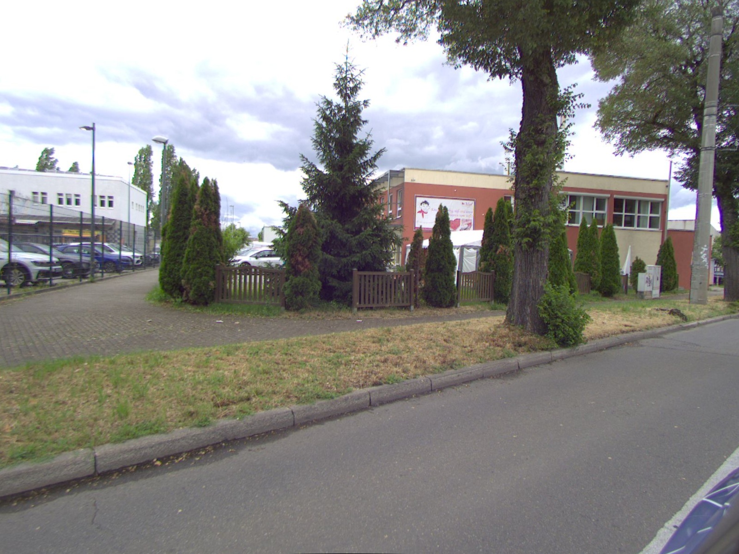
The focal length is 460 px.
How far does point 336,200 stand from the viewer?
45.3 feet

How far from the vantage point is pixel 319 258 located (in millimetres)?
12068

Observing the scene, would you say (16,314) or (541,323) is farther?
(16,314)

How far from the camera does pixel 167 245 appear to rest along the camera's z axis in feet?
40.1

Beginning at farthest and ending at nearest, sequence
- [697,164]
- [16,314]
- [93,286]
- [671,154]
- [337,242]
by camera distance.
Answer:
[671,154] > [697,164] > [93,286] > [337,242] > [16,314]

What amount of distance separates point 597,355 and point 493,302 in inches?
259

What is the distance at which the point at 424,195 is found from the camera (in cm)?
2921

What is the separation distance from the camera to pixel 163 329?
855 centimetres

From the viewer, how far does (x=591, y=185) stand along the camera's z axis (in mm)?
29225

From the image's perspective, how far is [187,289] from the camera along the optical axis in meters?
11.9

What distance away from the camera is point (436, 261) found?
1379 centimetres

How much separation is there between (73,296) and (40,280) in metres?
2.77

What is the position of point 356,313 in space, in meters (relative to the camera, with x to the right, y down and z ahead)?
(-0.34, 0.89, 11.56)

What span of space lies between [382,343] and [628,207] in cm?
3213

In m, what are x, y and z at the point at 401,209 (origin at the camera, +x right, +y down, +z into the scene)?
(2.01, -4.14, 29.14)

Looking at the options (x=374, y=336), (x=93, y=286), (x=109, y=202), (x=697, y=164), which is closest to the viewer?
(x=374, y=336)

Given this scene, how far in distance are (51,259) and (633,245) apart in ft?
103

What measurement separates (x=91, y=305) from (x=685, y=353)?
43.3ft

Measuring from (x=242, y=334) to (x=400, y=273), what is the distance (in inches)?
213

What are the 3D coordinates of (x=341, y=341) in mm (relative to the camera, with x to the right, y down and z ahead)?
(-438, 973, 7157)

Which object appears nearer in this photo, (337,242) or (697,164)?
(337,242)

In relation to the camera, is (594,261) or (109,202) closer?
(594,261)

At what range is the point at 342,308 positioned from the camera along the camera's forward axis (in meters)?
11.7
